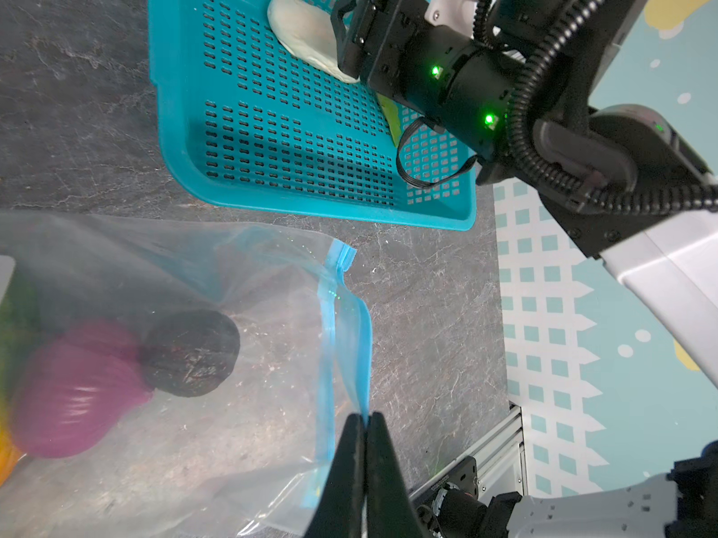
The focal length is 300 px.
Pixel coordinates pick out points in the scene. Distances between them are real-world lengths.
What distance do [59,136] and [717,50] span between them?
2.712 ft

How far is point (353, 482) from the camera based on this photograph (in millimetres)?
69

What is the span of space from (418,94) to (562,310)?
1.845ft

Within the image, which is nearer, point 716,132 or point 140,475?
point 140,475

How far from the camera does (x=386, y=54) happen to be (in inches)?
8.87

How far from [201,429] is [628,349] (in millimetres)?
670

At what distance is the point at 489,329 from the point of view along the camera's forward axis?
0.610 metres

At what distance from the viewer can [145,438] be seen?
24.5 cm

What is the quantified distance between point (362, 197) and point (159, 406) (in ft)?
0.981

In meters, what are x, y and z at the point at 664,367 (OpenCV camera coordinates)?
(0.508, 0.153, 0.499)

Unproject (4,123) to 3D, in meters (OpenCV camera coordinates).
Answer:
(-0.238, -0.091, 0.202)

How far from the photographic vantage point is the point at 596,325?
56.5 cm

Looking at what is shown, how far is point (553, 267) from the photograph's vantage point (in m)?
0.614

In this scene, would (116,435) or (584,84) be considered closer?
(584,84)

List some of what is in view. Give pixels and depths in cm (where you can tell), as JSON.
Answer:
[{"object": "zip-top bag", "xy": [215, 457], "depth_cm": 27.8}, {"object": "zipper", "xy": [331, 354]}]

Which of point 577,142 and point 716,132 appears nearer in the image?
point 577,142

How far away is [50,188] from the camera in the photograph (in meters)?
0.215

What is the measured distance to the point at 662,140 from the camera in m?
0.152
